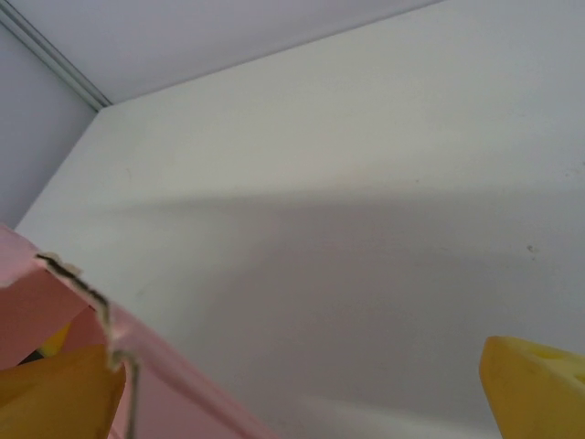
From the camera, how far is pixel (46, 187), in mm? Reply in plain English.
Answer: It's about 619 millimetres away.
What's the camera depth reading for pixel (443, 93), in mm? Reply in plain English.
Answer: Maybe 327 millimetres.
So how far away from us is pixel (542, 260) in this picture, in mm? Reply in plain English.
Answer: Estimated at 217 millimetres.
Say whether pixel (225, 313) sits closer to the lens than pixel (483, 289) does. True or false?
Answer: false
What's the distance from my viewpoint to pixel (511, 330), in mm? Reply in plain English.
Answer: 205 millimetres from the camera.
